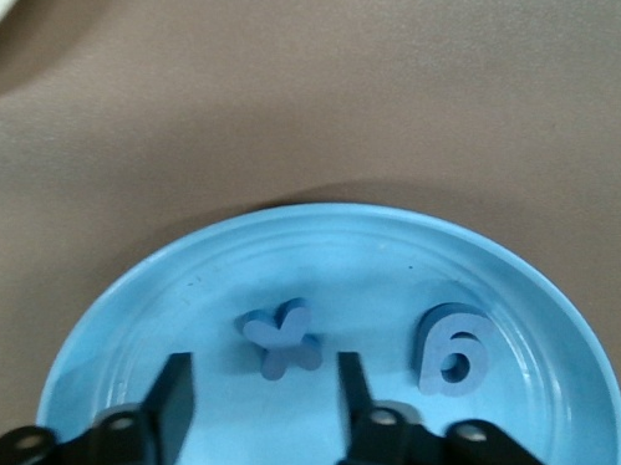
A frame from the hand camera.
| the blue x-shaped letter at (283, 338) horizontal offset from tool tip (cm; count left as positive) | -0.7 |
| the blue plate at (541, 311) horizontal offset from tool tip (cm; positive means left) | -9.1 |
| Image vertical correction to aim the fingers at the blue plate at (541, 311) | up |
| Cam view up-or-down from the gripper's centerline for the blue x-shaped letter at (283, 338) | up |
